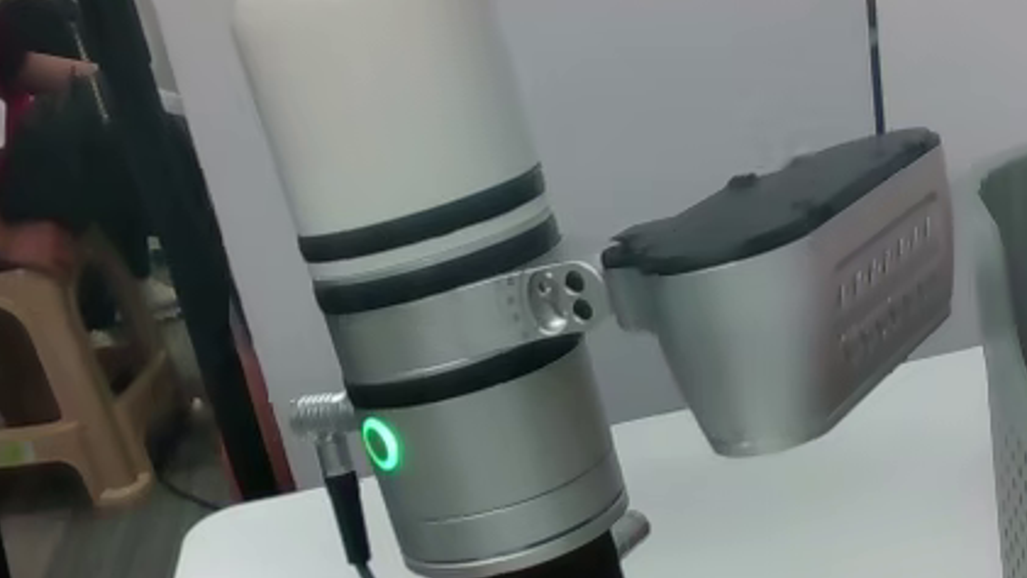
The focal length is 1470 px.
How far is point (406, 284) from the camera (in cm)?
33.4
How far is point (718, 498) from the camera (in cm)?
72.1
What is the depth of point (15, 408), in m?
2.815
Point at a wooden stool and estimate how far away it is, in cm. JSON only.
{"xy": [115, 393], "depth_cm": 280.7}
